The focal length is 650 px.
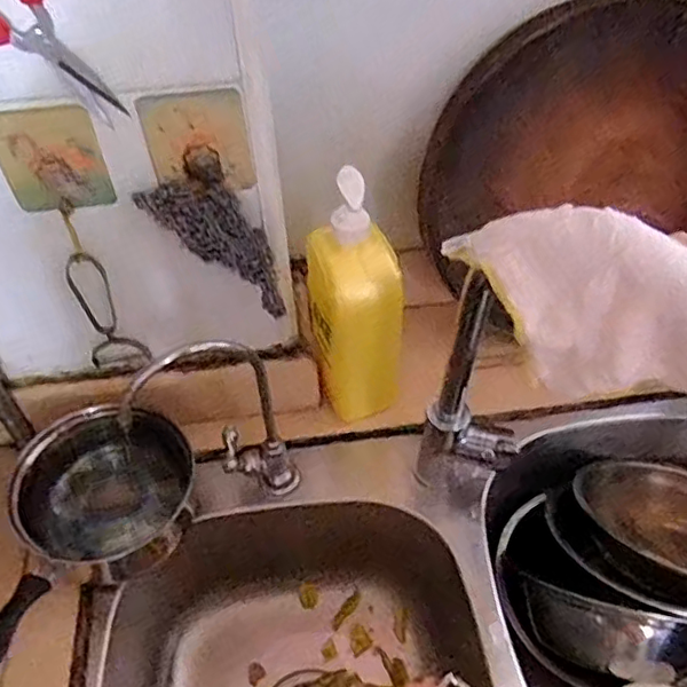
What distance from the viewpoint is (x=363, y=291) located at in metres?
0.587

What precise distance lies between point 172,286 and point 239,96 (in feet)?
0.644

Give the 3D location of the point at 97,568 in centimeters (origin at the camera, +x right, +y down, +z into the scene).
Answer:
(-22.3, 20.4, 58.7)

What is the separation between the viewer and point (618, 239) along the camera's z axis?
37.6 centimetres

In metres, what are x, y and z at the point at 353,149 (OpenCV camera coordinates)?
(0.010, -0.205, 0.683)

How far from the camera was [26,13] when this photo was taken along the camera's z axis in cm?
40.8

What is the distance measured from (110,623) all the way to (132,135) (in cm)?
42.1

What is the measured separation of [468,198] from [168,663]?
583 millimetres

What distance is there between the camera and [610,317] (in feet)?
1.328

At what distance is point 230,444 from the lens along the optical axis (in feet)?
2.080

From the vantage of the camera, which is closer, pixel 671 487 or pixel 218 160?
pixel 218 160

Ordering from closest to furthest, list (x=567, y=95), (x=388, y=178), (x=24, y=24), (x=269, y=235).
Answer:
(x=24, y=24)
(x=269, y=235)
(x=567, y=95)
(x=388, y=178)

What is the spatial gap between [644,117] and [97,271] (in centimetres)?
54.1

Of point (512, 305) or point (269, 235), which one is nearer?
point (512, 305)

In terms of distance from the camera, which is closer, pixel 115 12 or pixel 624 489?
pixel 115 12

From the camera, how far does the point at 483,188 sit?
2.192ft

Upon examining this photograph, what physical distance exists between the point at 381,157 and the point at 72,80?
1.094ft

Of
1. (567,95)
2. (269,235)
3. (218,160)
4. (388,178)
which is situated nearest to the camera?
(218,160)

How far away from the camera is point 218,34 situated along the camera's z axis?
43.7cm

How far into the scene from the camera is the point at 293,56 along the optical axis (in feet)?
2.087

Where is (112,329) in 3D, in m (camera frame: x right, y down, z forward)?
(-0.215, -0.013, 0.603)

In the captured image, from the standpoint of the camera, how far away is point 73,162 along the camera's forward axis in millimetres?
489

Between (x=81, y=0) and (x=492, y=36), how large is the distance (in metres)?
0.366
